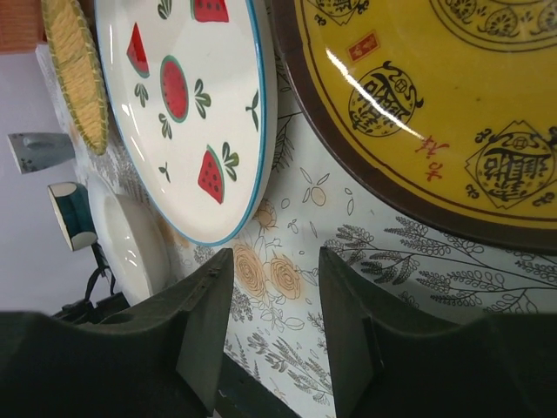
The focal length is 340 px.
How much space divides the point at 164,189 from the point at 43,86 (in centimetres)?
59.5

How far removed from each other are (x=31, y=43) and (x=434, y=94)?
54.9cm

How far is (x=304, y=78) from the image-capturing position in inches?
4.80

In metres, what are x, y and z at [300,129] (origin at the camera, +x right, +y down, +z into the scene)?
(0.010, -0.037, 0.154)

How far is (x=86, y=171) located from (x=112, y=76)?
1.253ft

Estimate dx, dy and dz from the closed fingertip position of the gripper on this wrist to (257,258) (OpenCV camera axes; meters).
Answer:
(-0.012, 0.010, 0.070)

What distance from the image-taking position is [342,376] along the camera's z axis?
9.3 cm

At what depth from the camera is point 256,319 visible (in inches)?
9.76

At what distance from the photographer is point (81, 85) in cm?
39.2

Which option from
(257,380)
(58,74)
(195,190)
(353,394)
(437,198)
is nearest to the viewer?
(353,394)

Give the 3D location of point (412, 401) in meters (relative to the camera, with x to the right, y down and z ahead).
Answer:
(0.021, 0.030, 0.053)

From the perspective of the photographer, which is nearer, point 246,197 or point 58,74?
point 246,197

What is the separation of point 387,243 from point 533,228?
0.058 meters

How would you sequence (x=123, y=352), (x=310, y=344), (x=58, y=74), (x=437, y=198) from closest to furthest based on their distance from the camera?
(x=123, y=352) → (x=437, y=198) → (x=310, y=344) → (x=58, y=74)

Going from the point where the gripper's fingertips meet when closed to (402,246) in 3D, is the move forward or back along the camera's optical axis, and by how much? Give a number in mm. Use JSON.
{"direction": "back", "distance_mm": 19}

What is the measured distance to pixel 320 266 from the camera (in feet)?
0.461

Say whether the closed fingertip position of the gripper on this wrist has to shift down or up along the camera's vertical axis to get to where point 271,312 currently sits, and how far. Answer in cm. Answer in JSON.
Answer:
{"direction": "down", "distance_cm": 4.6}

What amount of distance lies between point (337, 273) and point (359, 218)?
1.57 inches

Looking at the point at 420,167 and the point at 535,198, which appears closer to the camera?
the point at 535,198

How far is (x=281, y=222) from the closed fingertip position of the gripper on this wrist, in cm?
4.0

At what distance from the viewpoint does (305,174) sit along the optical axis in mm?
161

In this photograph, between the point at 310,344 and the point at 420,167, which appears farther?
the point at 310,344

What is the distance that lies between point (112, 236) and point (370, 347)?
1.396ft

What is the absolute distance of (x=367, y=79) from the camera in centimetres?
11.3

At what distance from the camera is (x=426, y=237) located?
122 millimetres

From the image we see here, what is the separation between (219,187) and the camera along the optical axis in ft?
0.686

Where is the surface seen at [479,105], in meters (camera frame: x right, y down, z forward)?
(0.054, -0.029, 0.092)
